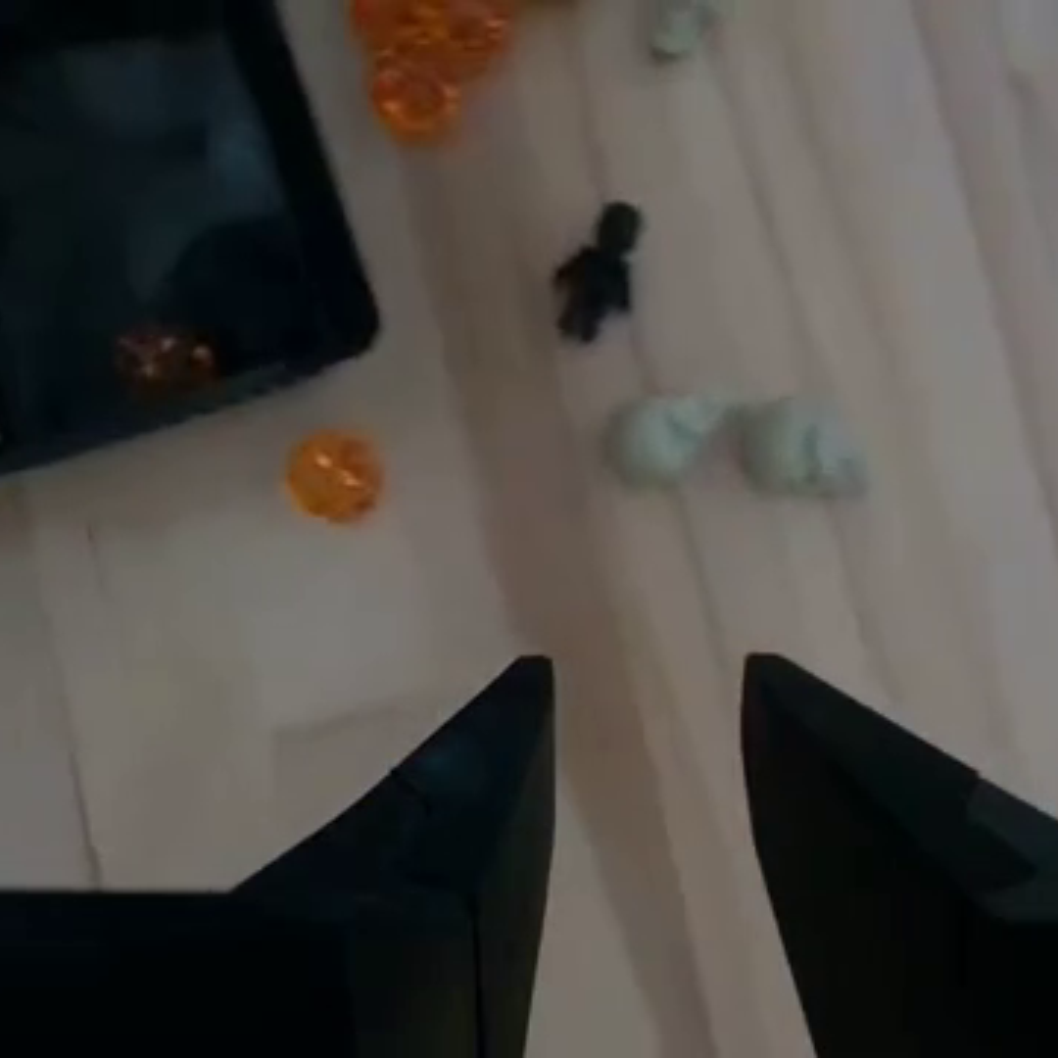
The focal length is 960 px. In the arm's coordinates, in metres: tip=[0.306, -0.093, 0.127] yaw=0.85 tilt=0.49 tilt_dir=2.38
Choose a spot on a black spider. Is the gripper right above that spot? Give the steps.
Black spider: pixel (592, 277)
Spot straight below the gripper: (579, 677)
Error right in the image ≈ 0.003 m
Error up in the image ≈ 0.100 m
Image right, in the arm's axes = (cos(yaw), sin(yaw)) = (cos(0.85), sin(0.85)) = (0.660, 0.751)
Image up, in the arm's axes = (-sin(yaw), cos(yaw)) = (-0.751, 0.660)
Move = error right × image right + error up × image up = 0.003 × (0.660, 0.751) + 0.100 × (-0.751, 0.660) = (-0.073, 0.068) m
Target = tip + move = (0.306, -0.093) + (-0.073, 0.068) = (0.233, -0.025) m
Length of the move = √((-0.073)² + 0.068²) = 0.100 m
Lined up (within 0.02 m)? 0.100 ≥ 0.02, so no
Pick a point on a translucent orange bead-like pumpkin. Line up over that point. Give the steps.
Translucent orange bead-like pumpkin: pixel (339, 474)
Spot straight below the gripper: (579, 677)
Error right in the image ≈ -0.059 m
Error up in the image ≈ 0.049 m
Image right, in the arm's axes = (cos(yaw), sin(yaw)) = (cos(0.85), sin(0.85)) = (0.660, 0.751)
Image up, in the arm's axes = (-sin(yaw), cos(yaw)) = (-0.751, 0.660)
Move = error right × image right + error up × image up = -0.059 × (0.660, 0.751) + 0.049 × (-0.751, 0.660) = (-0.076, -0.012) m
Target = tip + move = (0.306, -0.093) + (-0.076, -0.012) = (0.230, -0.105) m
Length of the move = √((-0.076)² + (-0.012)²) = 0.077 m
Lined up before moving (within 0.02 m)? 0.077 ≥ 0.02, so no
